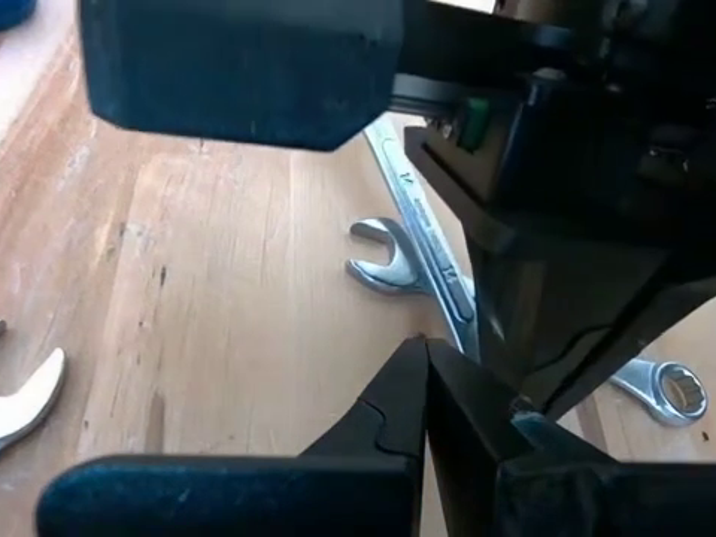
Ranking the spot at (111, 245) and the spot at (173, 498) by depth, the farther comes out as the spot at (111, 245).
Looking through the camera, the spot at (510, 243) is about 79 millimetres away.
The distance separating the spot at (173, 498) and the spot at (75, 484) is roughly 7 millimetres.
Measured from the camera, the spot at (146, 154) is 145 millimetres away.
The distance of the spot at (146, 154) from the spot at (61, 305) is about 52 millimetres.
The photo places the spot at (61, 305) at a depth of 116 millimetres.
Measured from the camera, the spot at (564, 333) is 108 millimetres away.
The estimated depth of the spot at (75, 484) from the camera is 36 millimetres.
